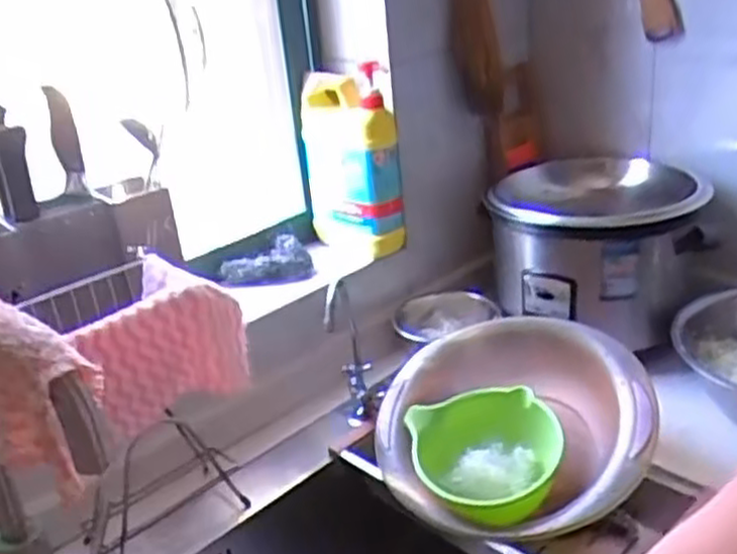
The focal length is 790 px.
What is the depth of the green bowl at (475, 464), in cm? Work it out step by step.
Edges: (410, 455), (563, 455)
Real size: about 16.6 cm
Size in the image = 563 - 410 = 153 px
Depth = focal length * real size / size in the image = 790 * 16.6 / 153 = 85.7 cm
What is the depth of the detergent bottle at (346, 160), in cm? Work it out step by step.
Edges: (358, 64), (384, 256)
Real size: about 25.4 cm
Size in the image = sqrt((384 - 358)^2 + (256 - 64)^2) = 194 px
Depth = focal length * real size / size in the image = 790 * 25.4 / 194 = 103.4 cm
